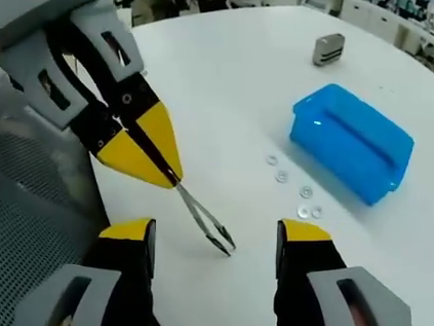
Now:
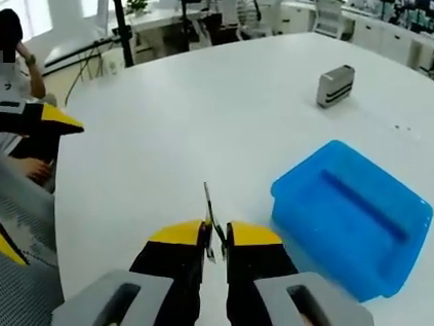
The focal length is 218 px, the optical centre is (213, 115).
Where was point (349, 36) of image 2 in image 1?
[337, 13]
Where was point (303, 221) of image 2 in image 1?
[319, 133]
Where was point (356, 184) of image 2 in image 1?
[351, 119]
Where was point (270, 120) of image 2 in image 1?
[275, 71]
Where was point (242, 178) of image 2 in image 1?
[260, 111]
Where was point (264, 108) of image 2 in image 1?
[268, 62]
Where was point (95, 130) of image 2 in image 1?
hidden
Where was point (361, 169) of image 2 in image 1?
[355, 106]
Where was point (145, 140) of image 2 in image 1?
[167, 83]
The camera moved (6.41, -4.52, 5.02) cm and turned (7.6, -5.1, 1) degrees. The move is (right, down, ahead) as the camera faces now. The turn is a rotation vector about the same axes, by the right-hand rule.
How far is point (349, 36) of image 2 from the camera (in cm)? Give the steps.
Same point in image 1: (337, 13)
Lens distortion: too large to triangulate
Depth ≈ 234.5 cm
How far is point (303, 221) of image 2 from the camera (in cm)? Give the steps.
Same point in image 1: (319, 133)
Lens distortion: too large to triangulate
Depth ≈ 16.5 cm
